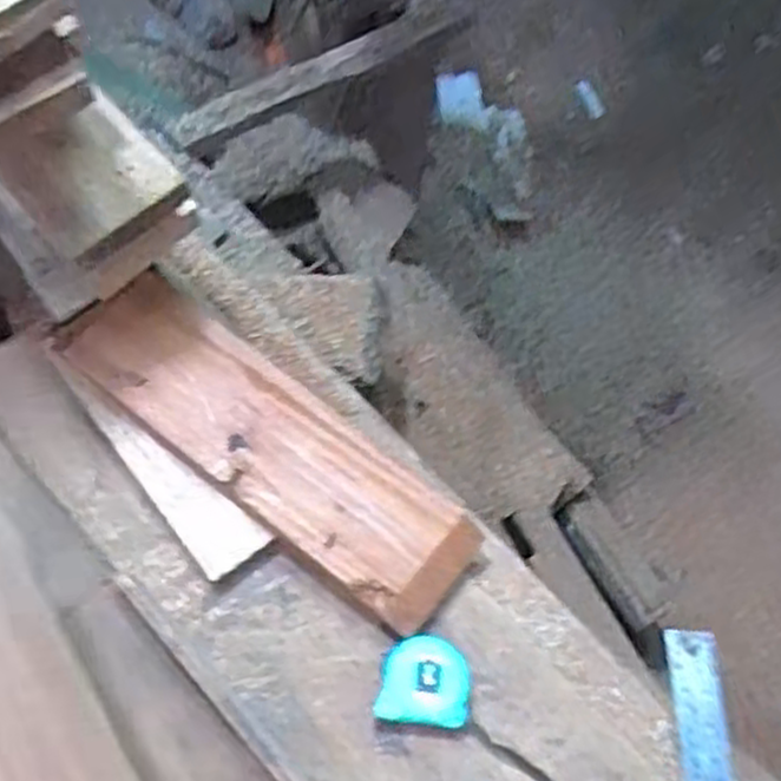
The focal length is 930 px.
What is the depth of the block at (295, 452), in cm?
77.6
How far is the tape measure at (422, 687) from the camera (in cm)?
71.2
